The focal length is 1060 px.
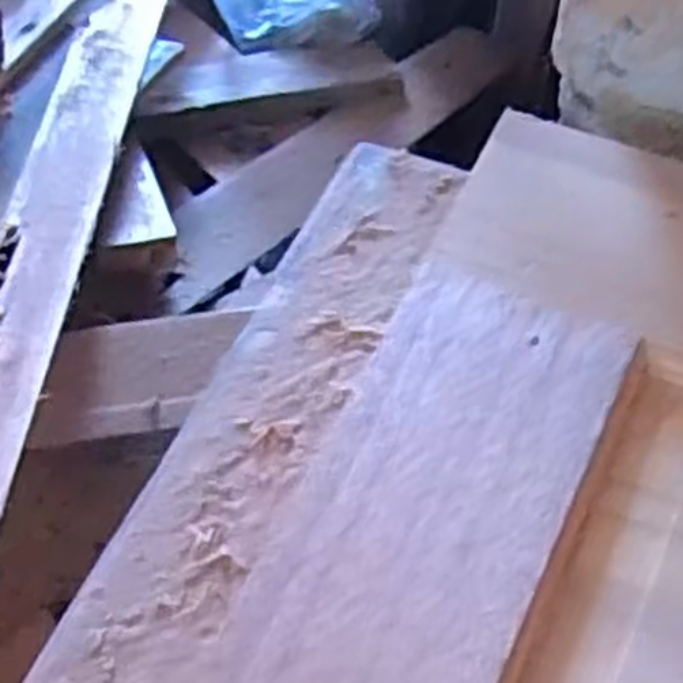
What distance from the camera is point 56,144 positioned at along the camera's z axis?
2.320 feet

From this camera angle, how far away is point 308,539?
0.410 meters

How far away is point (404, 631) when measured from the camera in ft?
1.268

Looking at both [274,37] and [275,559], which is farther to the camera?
[274,37]

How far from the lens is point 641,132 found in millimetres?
584

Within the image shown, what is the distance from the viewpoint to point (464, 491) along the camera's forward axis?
0.416m

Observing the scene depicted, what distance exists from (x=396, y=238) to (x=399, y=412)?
12.4 cm

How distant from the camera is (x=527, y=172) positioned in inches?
20.00

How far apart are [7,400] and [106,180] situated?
7.21 inches

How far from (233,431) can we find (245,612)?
0.102 metres

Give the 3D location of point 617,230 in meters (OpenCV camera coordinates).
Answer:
(0.126, -0.050, 0.485)

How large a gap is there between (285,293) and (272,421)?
73 mm

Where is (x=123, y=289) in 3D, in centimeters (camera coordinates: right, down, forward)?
(-13.8, -3.3, 67.4)

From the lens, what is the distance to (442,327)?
1.506 feet

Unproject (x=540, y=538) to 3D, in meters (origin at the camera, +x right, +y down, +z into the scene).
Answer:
(0.077, 0.076, 0.404)

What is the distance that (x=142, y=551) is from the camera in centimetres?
44.9

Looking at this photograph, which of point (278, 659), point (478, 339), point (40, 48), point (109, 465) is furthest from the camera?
point (40, 48)

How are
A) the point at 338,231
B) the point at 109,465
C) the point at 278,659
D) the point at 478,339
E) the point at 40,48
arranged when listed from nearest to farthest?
the point at 278,659 → the point at 478,339 → the point at 338,231 → the point at 109,465 → the point at 40,48

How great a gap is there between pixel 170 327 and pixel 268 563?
0.802 ft

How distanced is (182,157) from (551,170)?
0.379 meters

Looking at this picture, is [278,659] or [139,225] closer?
[278,659]

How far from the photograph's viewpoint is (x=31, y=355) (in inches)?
22.37

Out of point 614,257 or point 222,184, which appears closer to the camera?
point 614,257
